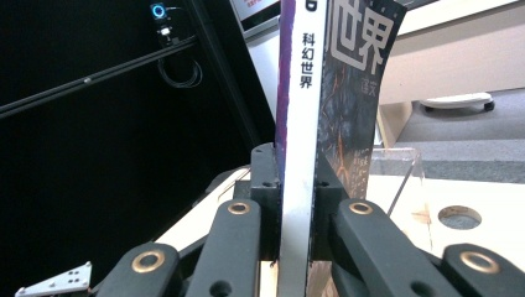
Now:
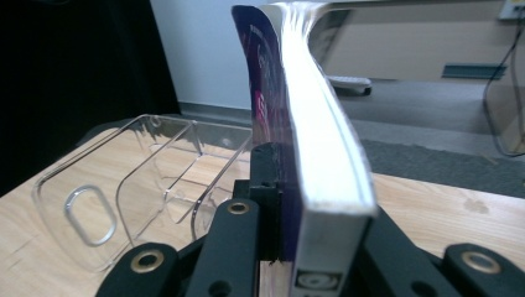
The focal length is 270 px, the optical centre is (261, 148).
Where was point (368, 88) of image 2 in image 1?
[489, 103]
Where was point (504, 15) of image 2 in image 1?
out of view
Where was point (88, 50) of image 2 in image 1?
[213, 114]
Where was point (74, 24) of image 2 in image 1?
[204, 97]
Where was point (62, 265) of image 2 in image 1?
hidden
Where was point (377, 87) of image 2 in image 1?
[502, 100]
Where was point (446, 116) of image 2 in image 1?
out of view
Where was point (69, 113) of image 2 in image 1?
[202, 165]
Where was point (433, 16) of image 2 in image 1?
out of view
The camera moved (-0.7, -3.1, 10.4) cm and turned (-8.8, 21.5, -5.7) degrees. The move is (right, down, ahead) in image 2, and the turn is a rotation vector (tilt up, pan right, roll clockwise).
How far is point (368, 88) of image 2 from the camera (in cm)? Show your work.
Same point in image 1: (489, 103)
Lens distortion: small
Without the rotation = (489, 103) rotated by (8.8, -21.5, 5.7) degrees = (360, 87)
Shift in x = 360 − 368 = -8 px, too small to triangulate
Estimated depth ≈ 196.0 cm
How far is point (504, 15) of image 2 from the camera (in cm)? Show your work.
Same point in image 1: out of view, so can't triangulate
Estimated depth ≈ 105.7 cm
